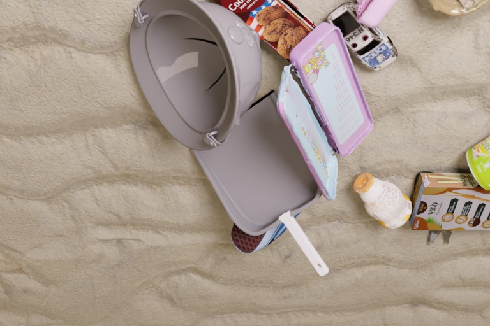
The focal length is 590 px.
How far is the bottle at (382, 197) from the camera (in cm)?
93.0
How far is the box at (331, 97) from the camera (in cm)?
75.2
